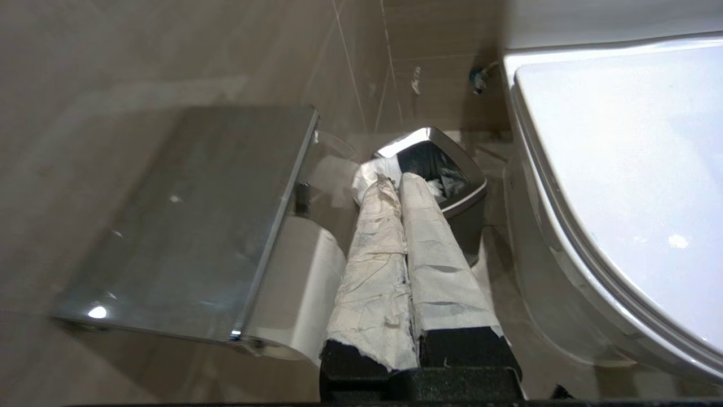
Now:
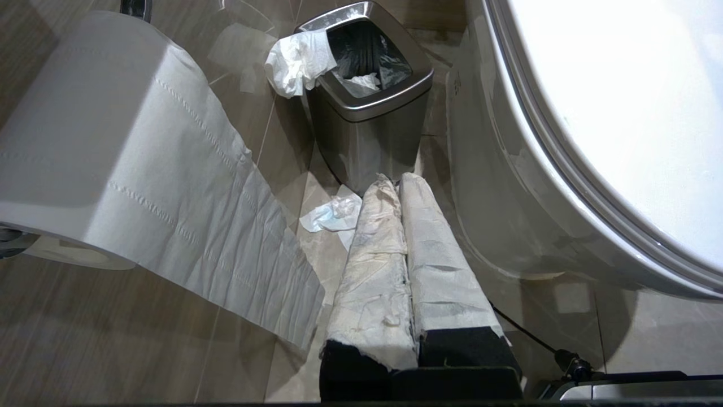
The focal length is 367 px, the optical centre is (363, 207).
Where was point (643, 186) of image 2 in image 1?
[663, 286]
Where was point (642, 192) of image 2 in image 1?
[663, 291]
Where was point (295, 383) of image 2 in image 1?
out of view
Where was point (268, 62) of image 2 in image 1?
[353, 186]
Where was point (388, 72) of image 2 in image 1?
[449, 180]
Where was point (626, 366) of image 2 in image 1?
out of view
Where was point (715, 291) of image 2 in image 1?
out of view
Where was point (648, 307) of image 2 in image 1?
out of view
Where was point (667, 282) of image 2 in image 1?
[706, 371]
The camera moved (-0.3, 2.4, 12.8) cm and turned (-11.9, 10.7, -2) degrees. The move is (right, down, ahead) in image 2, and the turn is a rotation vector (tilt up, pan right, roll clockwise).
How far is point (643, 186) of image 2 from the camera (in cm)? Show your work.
Same point in image 1: (663, 286)
Lens distortion: small
Without the rotation = (663, 286) rotated by (11.9, -10.7, 2) degrees = (556, 212)
Disparity in x = 556 - 643 = -87 px
Pixels from centre = 556 - 363 = 193 px
Depth = (focal length × move right - pixels from centre × move ahead) / disparity = (367 × (-0.3) - 193 × 12.8) / (-87) = (-110.1 - 2470.4) / (-87) = -2580.5 / (-87) = 29.7 cm
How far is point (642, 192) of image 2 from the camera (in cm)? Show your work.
Same point in image 1: (663, 291)
Lens distortion: small
Without the rotation = (663, 291) rotated by (11.9, -10.7, 2) degrees = (556, 216)
Disparity in x = 556 - 642 = -86 px
Pixels from centre = 556 - 363 = 193 px
Depth = (focal length × move right - pixels from centre × move ahead) / disparity = (367 × (-0.3) - 193 × 12.8) / (-86) = (-110.1 - 2470.4) / (-86) = -2580.5 / (-86) = 30.0 cm
